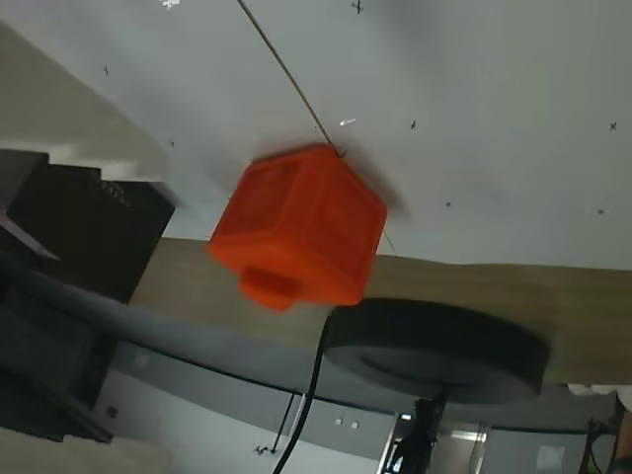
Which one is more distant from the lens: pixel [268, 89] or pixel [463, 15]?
pixel [268, 89]

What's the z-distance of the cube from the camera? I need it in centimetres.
13.6

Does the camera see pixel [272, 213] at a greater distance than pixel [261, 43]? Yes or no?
Yes.

